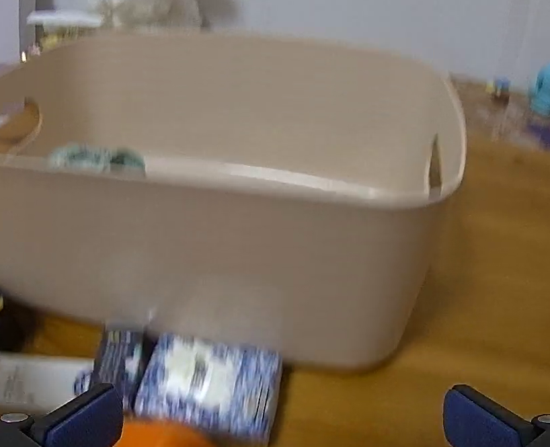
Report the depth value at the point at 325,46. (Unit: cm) 34.5 cm
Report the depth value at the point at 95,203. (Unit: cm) 20.1 cm
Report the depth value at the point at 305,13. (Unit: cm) 67.1 cm
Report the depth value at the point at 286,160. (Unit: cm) 39.7 cm
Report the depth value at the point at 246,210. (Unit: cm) 18.8 cm
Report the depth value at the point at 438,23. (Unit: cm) 63.2 cm
